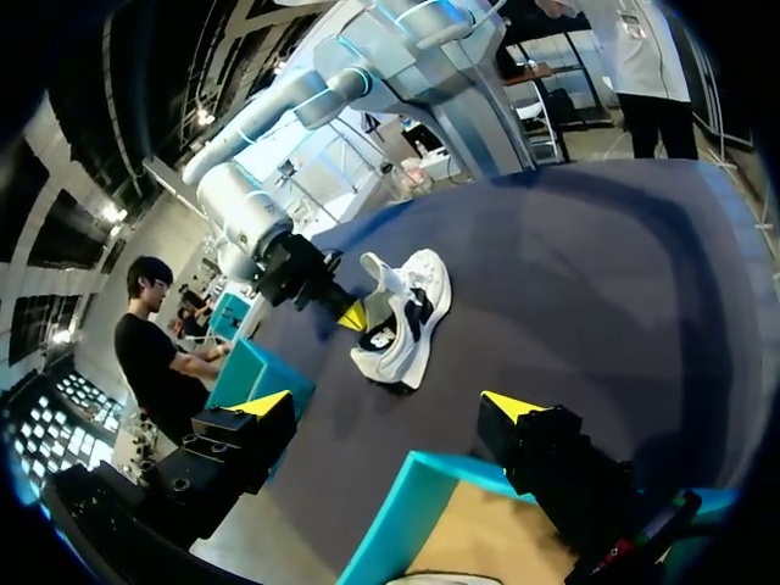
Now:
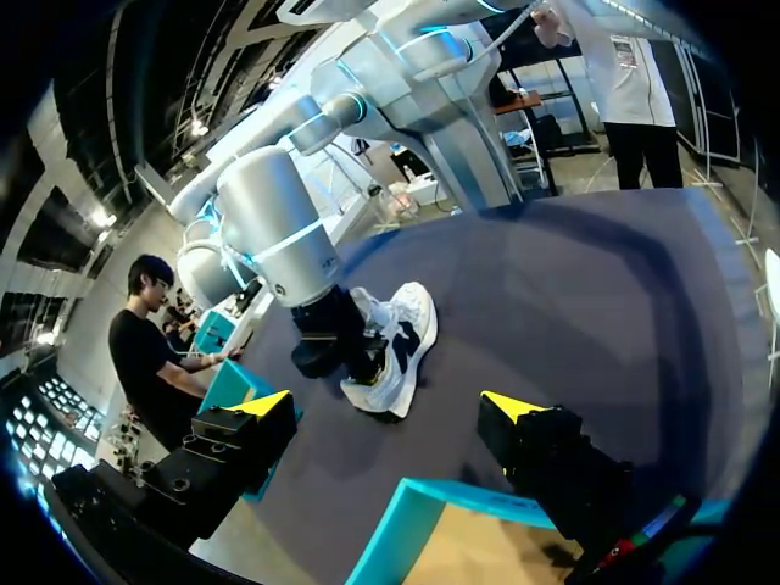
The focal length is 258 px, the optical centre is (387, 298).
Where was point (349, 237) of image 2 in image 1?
[362, 213]
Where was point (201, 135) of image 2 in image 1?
[208, 124]
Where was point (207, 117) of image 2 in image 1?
[213, 106]
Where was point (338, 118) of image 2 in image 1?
[343, 93]
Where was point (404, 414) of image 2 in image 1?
[416, 385]
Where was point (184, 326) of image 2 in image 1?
[200, 311]
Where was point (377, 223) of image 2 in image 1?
[391, 199]
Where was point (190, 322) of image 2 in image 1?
[206, 307]
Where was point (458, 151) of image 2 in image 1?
[469, 122]
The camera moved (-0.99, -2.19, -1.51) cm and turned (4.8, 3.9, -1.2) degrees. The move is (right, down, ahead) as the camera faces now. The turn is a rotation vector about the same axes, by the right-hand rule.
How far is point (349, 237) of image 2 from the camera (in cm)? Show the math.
Match in image 1: (362, 213)
Lens distortion: small
Corrected for the turn = (362, 213) rotated by (-4.8, -3.9, 1.2) degrees = (346, 235)
Shift in x = 346 - 349 = -3 px, too small to triangulate
Depth by eye ~ 326.0 cm
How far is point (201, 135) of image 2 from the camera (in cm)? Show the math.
Match in image 1: (208, 124)
Lens distortion: too large to triangulate
Depth by eye ~ 396.0 cm
